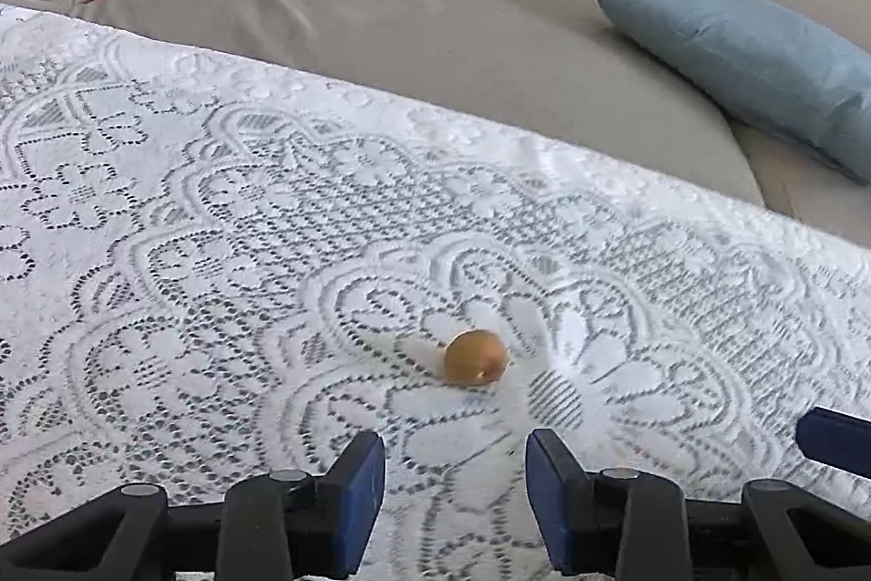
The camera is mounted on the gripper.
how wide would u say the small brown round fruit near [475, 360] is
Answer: about 0.028 m
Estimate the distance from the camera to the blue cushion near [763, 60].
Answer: about 0.699 m
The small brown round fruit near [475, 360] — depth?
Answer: about 0.294 m
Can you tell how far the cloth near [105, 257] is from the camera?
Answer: about 0.300 m
